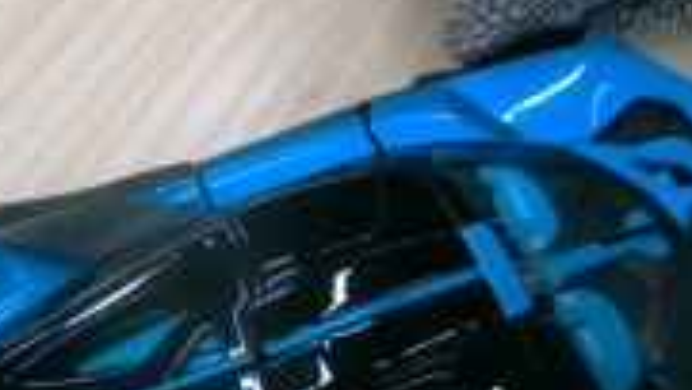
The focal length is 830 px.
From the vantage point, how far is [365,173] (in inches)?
4.36

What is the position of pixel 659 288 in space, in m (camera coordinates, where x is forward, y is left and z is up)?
(0.097, -0.033, -0.010)

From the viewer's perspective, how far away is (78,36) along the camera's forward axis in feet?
0.48

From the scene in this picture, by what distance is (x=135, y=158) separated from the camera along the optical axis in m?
0.14

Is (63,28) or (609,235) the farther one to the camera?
(63,28)

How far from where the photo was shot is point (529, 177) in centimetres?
11.5

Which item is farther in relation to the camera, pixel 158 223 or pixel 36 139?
pixel 36 139

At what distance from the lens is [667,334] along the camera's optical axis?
0.305ft

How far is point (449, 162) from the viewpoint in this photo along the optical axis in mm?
114

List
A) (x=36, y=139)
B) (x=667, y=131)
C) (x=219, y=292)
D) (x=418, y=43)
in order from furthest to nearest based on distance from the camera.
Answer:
1. (x=418, y=43)
2. (x=36, y=139)
3. (x=667, y=131)
4. (x=219, y=292)

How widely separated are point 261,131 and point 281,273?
5.8 cm

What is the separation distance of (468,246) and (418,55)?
6.0 cm

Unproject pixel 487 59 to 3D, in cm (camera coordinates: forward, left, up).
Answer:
(13.7, -2.2, 2.2)

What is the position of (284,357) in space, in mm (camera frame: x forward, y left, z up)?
(83, 6, -16)

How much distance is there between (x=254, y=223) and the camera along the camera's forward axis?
0.299 feet

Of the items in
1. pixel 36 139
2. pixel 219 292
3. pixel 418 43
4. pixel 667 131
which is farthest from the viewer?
pixel 418 43

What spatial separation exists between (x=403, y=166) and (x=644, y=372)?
0.123 feet

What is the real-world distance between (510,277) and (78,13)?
0.09 meters

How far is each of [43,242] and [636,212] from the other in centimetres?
6.7

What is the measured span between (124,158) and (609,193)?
0.07 m

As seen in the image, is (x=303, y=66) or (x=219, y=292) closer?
(x=219, y=292)

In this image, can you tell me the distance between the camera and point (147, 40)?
0.483 feet

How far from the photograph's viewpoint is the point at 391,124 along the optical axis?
0.12m
